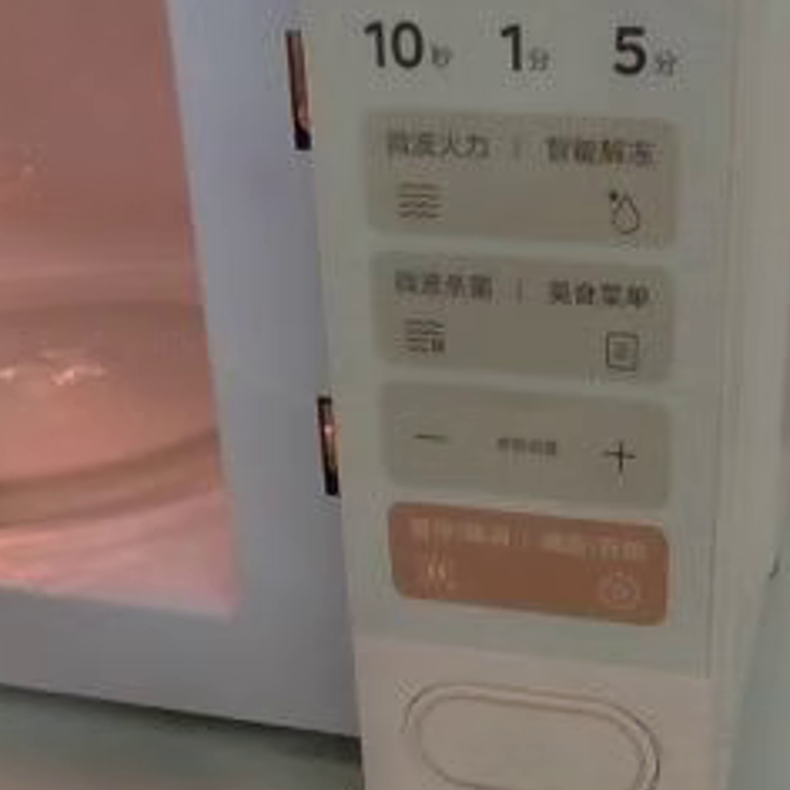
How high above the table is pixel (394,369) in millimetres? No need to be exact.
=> 128 millimeters.
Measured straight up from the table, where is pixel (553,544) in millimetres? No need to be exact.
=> 93 millimeters.
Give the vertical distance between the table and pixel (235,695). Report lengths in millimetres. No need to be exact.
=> 28 millimeters.
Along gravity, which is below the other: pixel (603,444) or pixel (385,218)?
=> Pixel (603,444).
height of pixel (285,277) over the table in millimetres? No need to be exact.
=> 145 millimeters.
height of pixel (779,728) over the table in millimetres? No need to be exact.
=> 0 millimeters.
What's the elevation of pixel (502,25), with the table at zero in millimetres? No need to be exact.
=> 193 millimeters.
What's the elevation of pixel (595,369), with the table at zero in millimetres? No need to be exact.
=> 132 millimeters.
